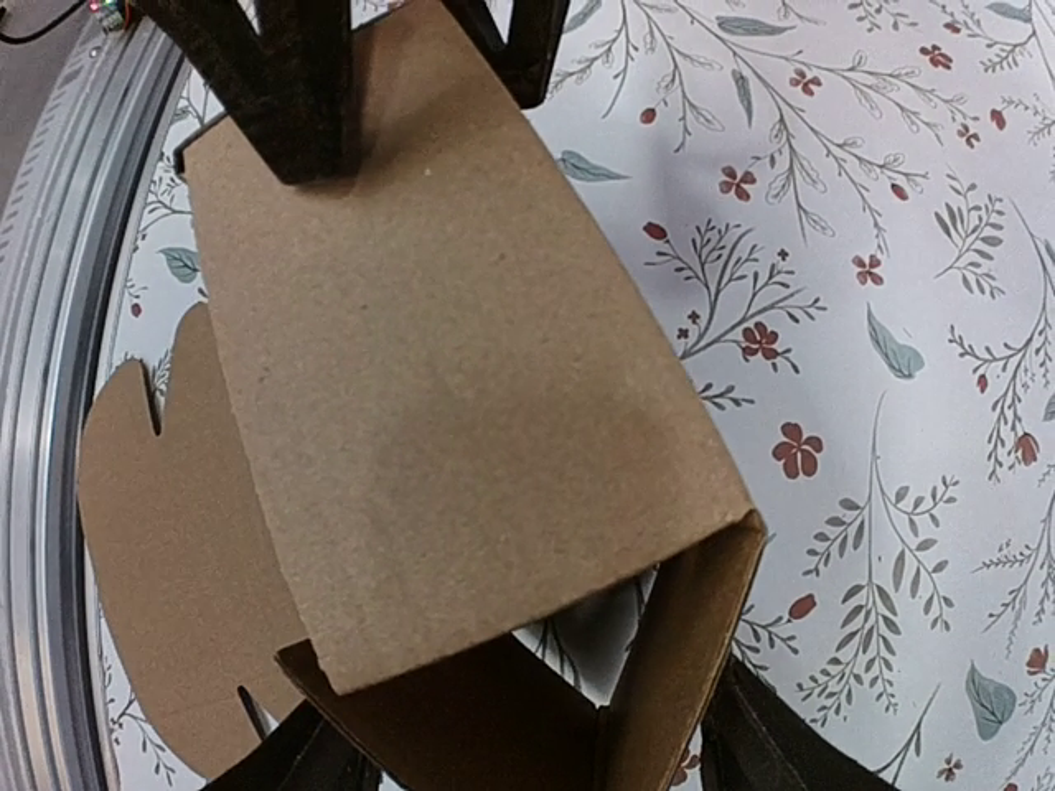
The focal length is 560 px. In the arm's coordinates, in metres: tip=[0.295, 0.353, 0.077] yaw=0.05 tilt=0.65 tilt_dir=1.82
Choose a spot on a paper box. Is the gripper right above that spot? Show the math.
Paper box: pixel (434, 429)
Spot straight below the gripper: (570, 614)
Gap right in the image ≈ -0.007 m
Gap up in the image ≈ 0.042 m
Image right, in the arm's axes = (cos(yaw), sin(yaw)) = (cos(0.05), sin(0.05)) = (0.999, 0.050)
Image up, in the arm's axes = (-sin(yaw), cos(yaw)) = (-0.050, 0.999)
Move = gap right × image right + gap up × image up = -0.007 × (0.999, 0.050) + 0.042 × (-0.050, 0.999) = (-0.009, 0.042) m
New position = tip + move = (0.295, 0.353) + (-0.009, 0.042) = (0.286, 0.395) m
Length of the move = √((-0.009)² + 0.042²) = 0.043 m
Lined up (within 0.02 m)? 0.043 ≥ 0.02, so no
